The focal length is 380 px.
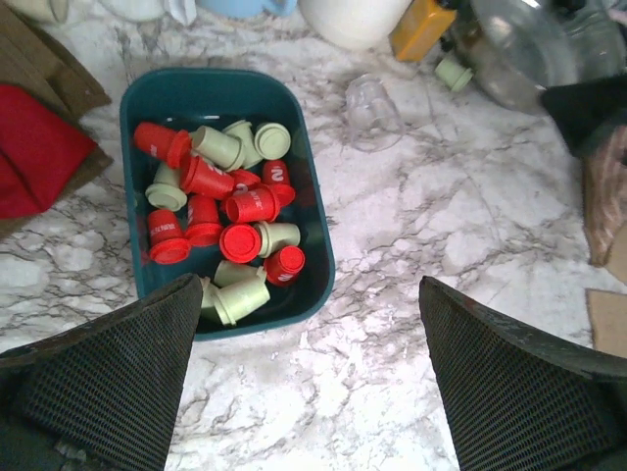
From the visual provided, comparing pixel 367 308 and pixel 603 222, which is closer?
pixel 367 308

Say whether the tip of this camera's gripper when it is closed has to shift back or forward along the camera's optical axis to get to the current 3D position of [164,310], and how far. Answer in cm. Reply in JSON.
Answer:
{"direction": "back", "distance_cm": 3.5}

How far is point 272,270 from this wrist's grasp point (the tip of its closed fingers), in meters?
0.212

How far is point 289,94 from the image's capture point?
0.373 m

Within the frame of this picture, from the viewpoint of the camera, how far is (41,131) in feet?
1.068

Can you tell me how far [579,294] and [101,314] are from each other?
57.2 centimetres

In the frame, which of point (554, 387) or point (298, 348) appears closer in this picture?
point (554, 387)

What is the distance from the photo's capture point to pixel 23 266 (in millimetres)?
322

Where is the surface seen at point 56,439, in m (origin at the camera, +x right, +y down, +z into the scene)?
(-0.048, 0.037, 0.070)

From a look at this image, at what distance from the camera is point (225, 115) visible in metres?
0.410

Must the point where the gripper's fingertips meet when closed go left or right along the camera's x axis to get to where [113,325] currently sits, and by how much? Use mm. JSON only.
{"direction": "left", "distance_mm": 43}

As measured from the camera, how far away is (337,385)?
377mm

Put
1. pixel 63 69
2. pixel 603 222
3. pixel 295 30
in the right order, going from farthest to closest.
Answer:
1. pixel 603 222
2. pixel 295 30
3. pixel 63 69

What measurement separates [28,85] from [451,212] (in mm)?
456

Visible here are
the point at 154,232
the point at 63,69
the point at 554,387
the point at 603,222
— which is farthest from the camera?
the point at 603,222

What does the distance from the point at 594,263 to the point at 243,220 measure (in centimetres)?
49.9

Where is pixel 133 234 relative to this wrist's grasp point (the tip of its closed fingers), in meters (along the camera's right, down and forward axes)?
(-0.132, -0.020, 0.144)

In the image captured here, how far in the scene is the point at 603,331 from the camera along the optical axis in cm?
50.3

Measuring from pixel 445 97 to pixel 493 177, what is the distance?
129 mm

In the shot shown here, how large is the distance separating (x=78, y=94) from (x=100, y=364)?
1.238 ft

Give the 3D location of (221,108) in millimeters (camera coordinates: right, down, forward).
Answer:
(-96, -135, 401)

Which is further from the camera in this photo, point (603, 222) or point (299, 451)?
point (603, 222)

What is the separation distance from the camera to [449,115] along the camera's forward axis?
525 millimetres

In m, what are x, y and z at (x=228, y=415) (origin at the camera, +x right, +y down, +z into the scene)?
(-0.075, 0.159, 0.340)

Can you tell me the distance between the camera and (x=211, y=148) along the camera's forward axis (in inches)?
13.63

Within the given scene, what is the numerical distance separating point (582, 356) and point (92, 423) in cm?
9.9

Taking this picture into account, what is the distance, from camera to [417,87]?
52.1 cm
